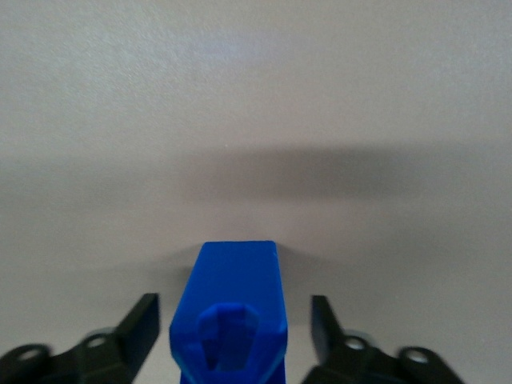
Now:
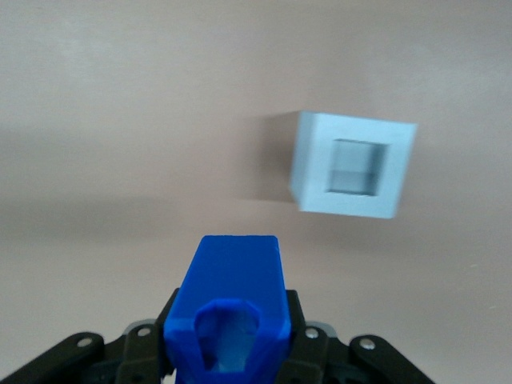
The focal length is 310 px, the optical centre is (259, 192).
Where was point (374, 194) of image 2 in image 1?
out of view
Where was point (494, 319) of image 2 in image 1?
out of view
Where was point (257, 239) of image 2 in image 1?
moved
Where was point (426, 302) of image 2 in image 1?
out of view
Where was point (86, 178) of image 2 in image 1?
[244, 119]
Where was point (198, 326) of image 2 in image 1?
on the gripper
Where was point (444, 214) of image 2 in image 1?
out of view
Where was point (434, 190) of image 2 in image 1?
out of view
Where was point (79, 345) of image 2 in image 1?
on the gripper
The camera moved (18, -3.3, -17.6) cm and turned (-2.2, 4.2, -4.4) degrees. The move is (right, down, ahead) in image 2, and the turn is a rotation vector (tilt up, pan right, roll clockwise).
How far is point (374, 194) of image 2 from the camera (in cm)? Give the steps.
Match in image 1: out of view, so can't triangulate
Depth by eye ≈ 29.3 cm
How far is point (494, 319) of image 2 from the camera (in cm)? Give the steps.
Match in image 1: out of view, so can't triangulate
Depth by eye ≈ 44.1 cm
